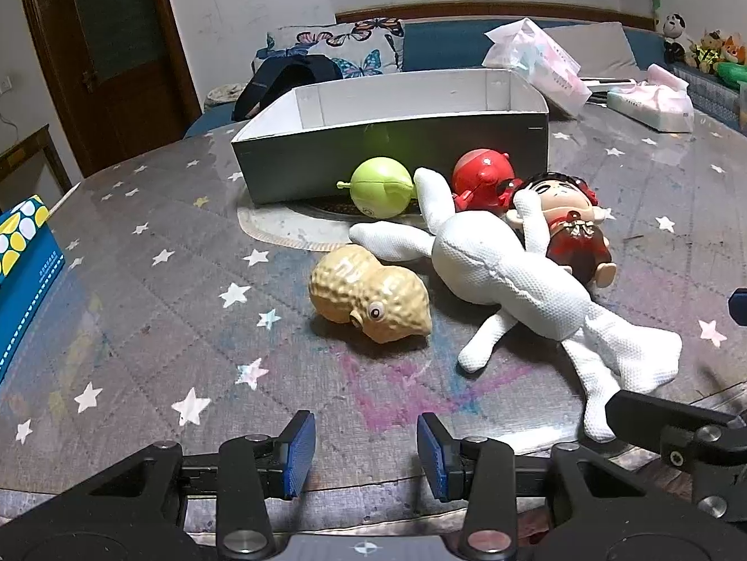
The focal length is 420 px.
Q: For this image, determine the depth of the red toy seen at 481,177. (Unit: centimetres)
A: 28.2 centimetres
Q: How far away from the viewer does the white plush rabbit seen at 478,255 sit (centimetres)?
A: 21.2 centimetres
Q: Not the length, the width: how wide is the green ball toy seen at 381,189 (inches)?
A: 1.9 inches
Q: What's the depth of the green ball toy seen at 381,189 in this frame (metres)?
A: 0.300 metres
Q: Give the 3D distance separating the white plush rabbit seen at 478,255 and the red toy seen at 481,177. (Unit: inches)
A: 4.0 inches
